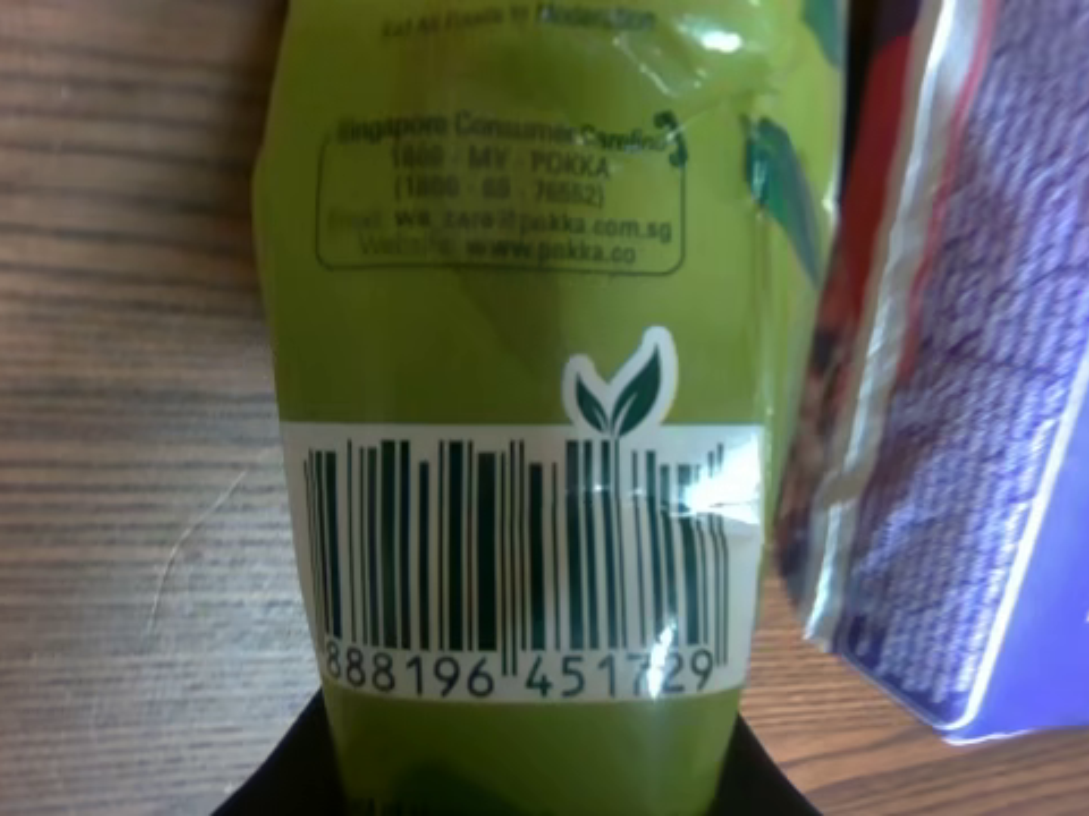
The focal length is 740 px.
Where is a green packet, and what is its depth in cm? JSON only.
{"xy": [545, 180], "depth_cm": 6.9}
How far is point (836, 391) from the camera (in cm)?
10.7
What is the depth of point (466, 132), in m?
0.071
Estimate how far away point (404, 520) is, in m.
0.065
